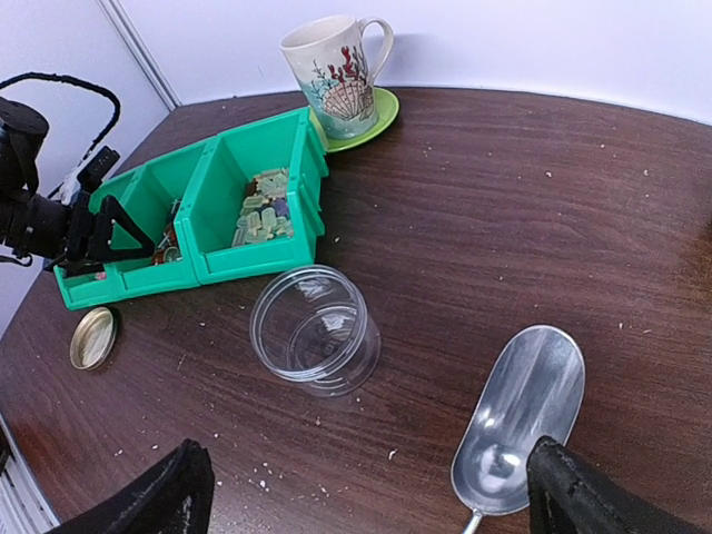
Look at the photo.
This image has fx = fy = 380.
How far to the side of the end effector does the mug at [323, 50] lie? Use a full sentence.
The left/right displacement of the mug at [323, 50] relative to the tool tip is 4.3 cm left.
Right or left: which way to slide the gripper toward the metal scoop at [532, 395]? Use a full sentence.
Relative to the end effector, the metal scoop at [532, 395] falls on the right.
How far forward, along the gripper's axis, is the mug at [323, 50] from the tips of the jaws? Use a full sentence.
Only counting the approach direction, the mug at [323, 50] is forward of the fingertip plane by 34.7 cm.
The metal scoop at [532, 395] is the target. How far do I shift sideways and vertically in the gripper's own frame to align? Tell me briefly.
Go 9.3 cm right and 5.5 cm down.
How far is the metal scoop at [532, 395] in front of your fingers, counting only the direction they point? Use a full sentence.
The remaining forward travel before the fingers are even with the metal scoop at [532, 395] is 8.1 cm.
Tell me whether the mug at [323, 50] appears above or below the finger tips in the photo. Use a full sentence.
In the photo, the mug at [323, 50] is above the finger tips.
